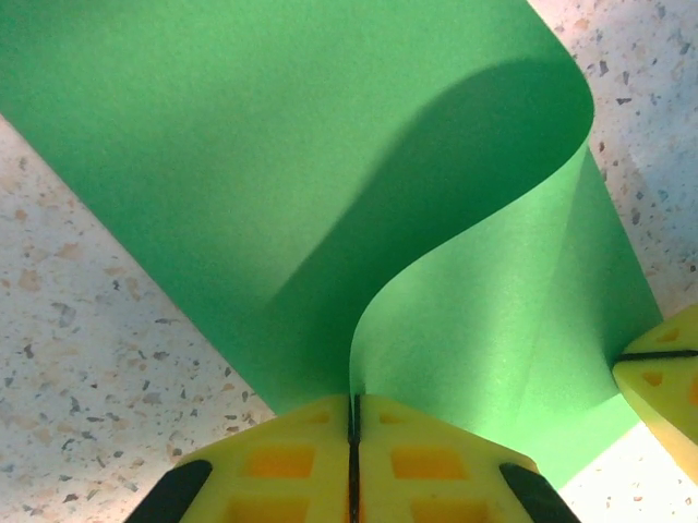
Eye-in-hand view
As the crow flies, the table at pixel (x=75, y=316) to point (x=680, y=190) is 5.9 in.
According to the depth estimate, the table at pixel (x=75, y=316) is 3.3 in from the camera.
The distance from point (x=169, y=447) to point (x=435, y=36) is 4.2 in.
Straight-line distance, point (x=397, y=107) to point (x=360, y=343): 2.0 in.
